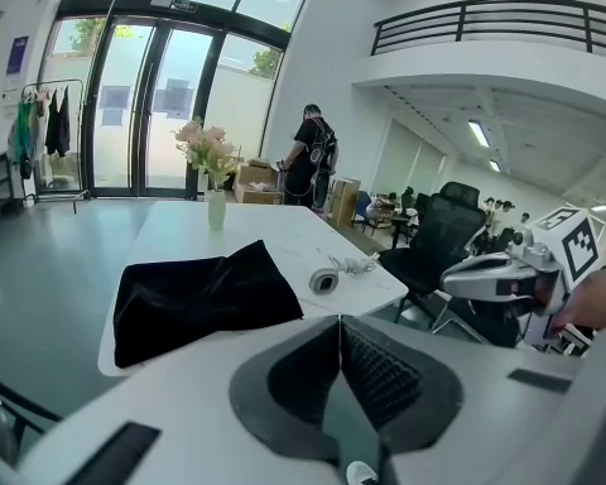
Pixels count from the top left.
**Question:** What's the distance to the bag near (196, 293) from the camera position (meters)? Number only.
**Answer:** 0.37

**Question:** What's the camera's distance to the spot at pixel (405, 243) (meters)? Number only.
**Answer:** 3.59

**Question:** Which is further off, the spot at pixel (207, 291) or the spot at pixel (274, 149)?
**Answer:** spot at pixel (274, 149)

**Question:** Given 5.6 meters, is the spot at pixel (333, 76) nearer the camera than that?
**Answer:** Yes.

**Question:** does the spot at pixel (487, 181) sit further than 2 meters away from the lens
**Answer:** Yes.

**Question:** How much further away from here is the spot at pixel (352, 115) than the spot at pixel (249, 161) (meters)? Number only.
**Answer:** 0.39

**Question:** Could you work out the distance between the spot at pixel (274, 149) and the bag near (196, 293) (meters)? Number only.
**Answer:** 2.79

